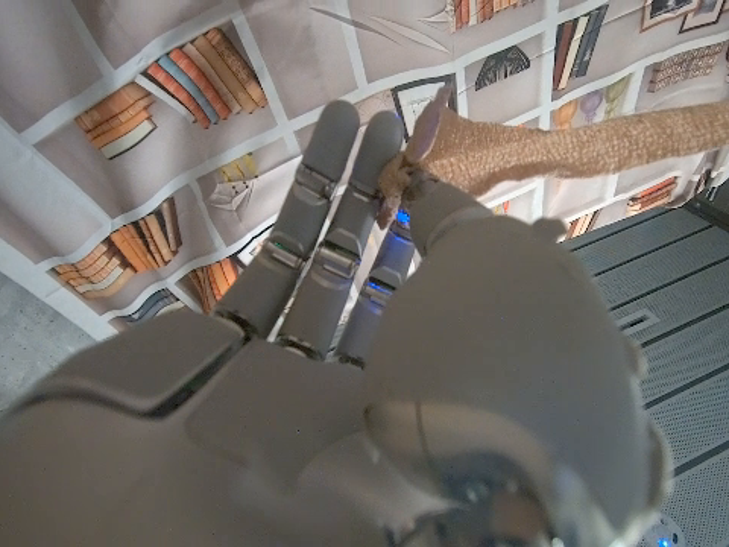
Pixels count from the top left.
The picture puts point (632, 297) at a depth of 60.1in.
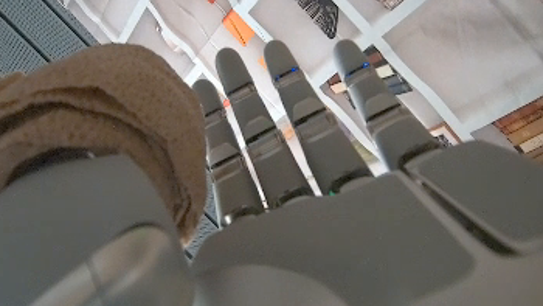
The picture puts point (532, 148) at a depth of 22.8in.
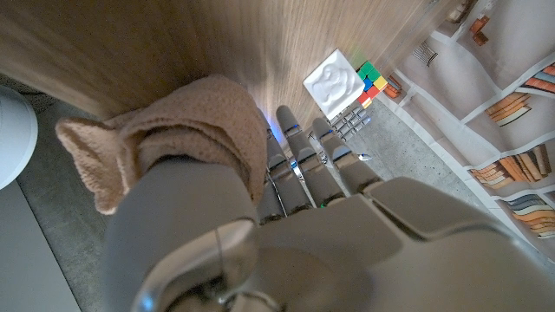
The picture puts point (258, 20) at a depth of 4.6in.
